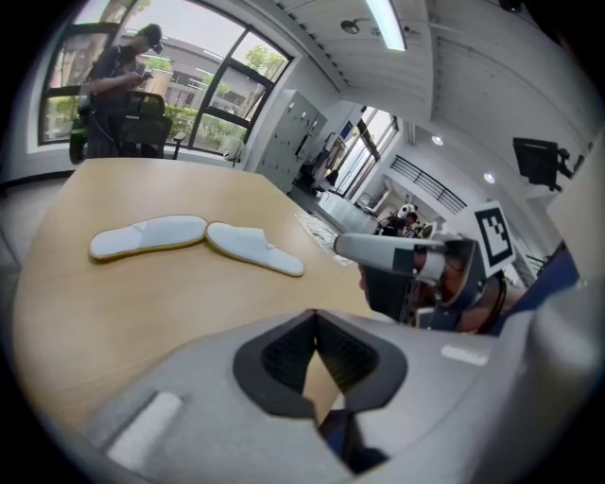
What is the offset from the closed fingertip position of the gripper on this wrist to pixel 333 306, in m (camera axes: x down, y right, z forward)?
(0.118, 0.056, 0.228)

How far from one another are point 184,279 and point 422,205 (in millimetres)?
9010

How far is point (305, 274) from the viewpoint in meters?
0.384

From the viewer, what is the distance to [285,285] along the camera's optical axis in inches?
12.61

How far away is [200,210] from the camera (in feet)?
1.149

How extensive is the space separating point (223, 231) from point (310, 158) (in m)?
3.207

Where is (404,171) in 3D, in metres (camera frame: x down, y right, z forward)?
(-3.487, 4.953, 6.125)

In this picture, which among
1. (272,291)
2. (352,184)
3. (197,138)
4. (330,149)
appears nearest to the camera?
(272,291)

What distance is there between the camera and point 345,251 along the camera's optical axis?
0.386 ft

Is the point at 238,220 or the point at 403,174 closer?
the point at 238,220

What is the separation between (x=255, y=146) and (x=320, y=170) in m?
1.609

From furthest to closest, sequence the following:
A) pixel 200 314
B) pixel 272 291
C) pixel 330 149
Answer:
1. pixel 330 149
2. pixel 272 291
3. pixel 200 314

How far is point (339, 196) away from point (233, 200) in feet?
19.196

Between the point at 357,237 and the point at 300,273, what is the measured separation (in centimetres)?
27.6

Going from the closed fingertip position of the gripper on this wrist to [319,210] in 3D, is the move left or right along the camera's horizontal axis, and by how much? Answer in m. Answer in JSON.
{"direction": "right", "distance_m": 0.234}

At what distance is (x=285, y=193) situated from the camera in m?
2.902

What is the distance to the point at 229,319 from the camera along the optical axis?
0.648 feet

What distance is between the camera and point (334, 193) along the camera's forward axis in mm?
5503

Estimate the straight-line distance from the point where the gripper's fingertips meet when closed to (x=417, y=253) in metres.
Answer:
0.087

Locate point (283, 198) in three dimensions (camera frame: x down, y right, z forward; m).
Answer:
(-0.228, -0.137, 0.766)

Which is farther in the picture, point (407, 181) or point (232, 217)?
point (407, 181)

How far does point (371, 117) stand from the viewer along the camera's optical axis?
3.623 metres

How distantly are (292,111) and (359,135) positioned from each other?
340.9 cm

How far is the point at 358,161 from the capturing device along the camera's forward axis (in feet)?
16.536

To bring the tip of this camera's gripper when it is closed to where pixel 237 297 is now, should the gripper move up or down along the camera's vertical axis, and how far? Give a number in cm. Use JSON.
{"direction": "down", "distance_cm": 5.4}

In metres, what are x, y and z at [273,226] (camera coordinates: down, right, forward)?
(-0.045, -0.120, 0.491)

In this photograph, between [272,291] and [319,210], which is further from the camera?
[319,210]
